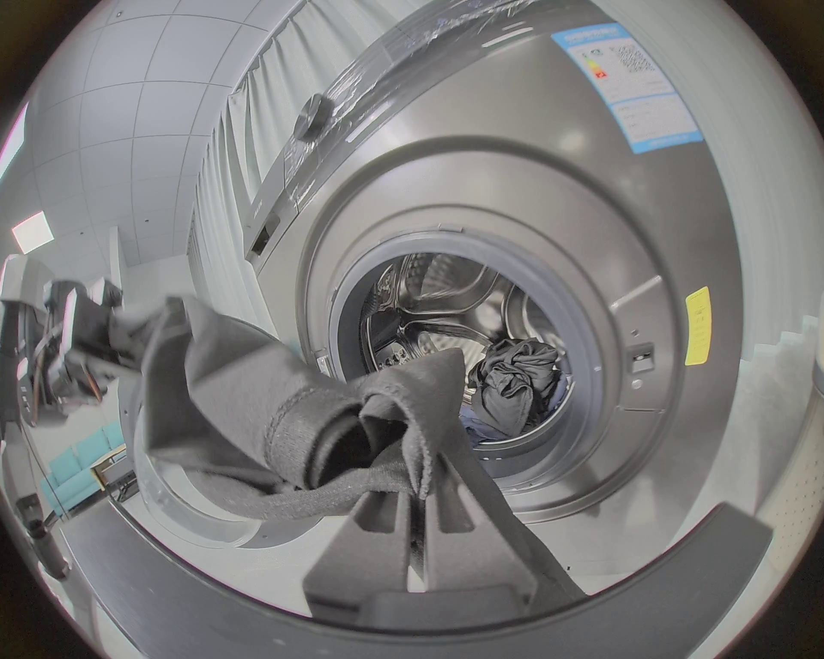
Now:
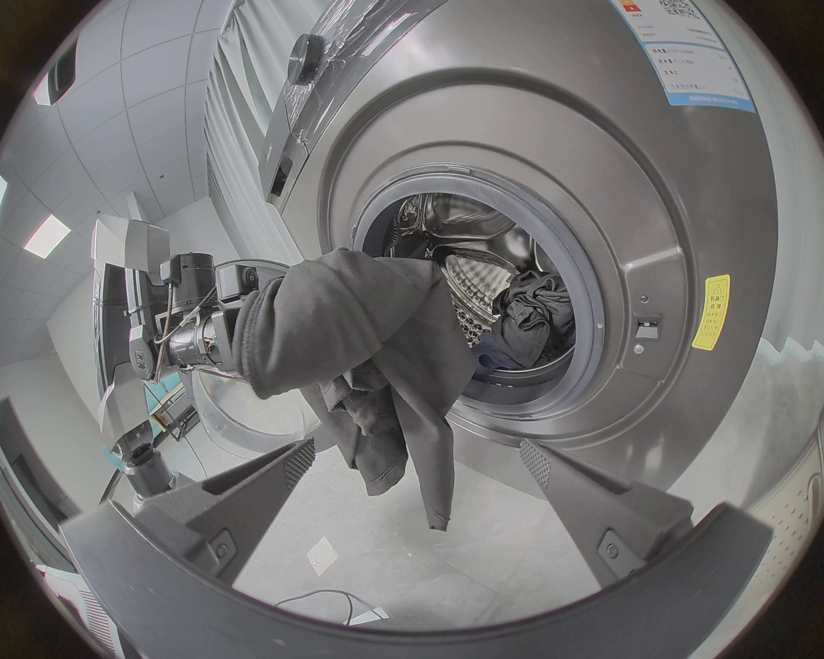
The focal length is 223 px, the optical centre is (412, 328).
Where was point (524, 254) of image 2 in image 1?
[495, 326]
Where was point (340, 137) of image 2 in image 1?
[334, 197]
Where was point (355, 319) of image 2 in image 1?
moved
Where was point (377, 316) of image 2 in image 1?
moved
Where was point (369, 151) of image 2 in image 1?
[360, 213]
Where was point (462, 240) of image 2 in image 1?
[434, 316]
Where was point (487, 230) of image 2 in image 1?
[459, 304]
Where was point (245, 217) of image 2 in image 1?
[217, 281]
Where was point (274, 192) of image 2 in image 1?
[255, 250]
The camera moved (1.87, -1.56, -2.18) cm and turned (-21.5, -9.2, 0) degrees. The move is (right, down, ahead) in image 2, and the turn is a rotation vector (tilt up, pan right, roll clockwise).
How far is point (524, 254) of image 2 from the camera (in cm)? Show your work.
Match in image 1: (495, 326)
Lens distortion: too large to triangulate
Depth ~ 39.9 cm
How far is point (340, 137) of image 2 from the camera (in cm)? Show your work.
Match in image 1: (334, 197)
Lens distortion: too large to triangulate
Depth ~ 17.5 cm
